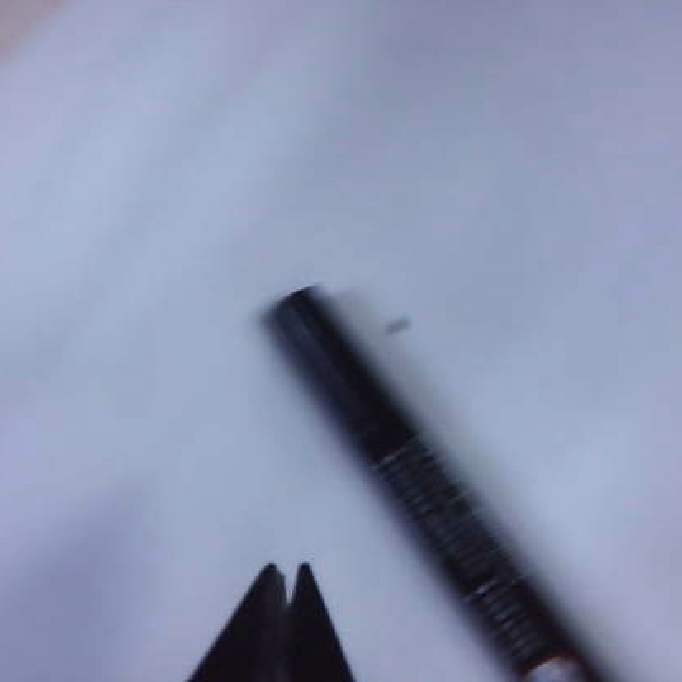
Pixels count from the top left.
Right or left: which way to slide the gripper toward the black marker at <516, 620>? Right, as far as I can tell.
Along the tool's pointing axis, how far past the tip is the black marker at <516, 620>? I'd say 0.037 metres.
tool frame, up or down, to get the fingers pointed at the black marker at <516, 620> Move down.
